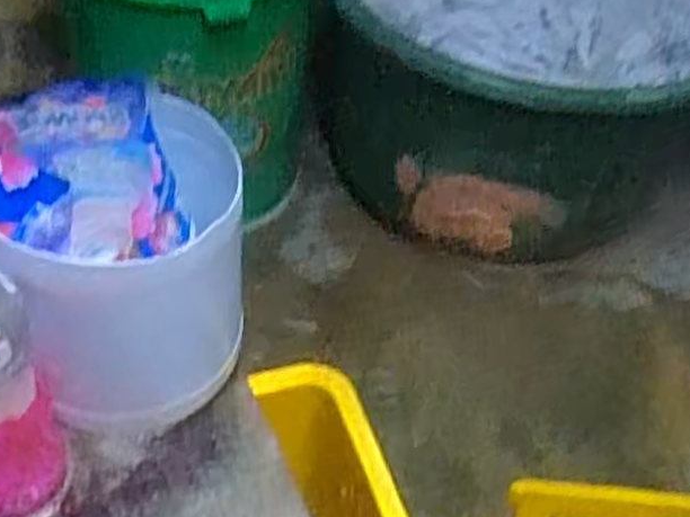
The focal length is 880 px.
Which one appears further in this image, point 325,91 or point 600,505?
point 325,91

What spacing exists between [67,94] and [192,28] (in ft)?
2.80

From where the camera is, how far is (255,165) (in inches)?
62.97

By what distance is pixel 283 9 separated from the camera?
4.495 feet

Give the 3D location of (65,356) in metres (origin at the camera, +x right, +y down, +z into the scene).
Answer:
(-0.164, 0.058, 0.531)

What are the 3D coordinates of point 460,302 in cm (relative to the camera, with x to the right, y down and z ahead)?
(21.4, 8.1, 162.3)

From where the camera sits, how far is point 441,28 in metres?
1.35

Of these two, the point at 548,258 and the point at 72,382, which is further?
the point at 548,258

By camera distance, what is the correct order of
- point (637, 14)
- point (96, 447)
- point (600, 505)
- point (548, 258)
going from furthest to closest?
point (548, 258) > point (637, 14) > point (600, 505) > point (96, 447)

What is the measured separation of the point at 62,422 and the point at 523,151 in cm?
99.3

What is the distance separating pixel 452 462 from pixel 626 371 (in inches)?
16.89

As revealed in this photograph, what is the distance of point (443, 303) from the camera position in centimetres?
162.9

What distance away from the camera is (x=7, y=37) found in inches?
66.12

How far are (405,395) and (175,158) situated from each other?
88.4 centimetres

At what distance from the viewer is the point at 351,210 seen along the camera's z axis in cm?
160.9

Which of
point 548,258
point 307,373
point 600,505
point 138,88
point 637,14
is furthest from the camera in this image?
point 548,258

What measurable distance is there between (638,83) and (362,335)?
0.62m

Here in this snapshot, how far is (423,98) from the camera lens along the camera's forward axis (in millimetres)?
1426

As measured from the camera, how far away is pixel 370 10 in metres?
1.33

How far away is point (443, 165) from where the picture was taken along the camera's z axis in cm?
148.1

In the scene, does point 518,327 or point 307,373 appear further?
point 518,327

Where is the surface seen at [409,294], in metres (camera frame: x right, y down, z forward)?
(0.121, 0.067, 1.635)

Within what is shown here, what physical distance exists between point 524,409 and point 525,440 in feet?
0.85
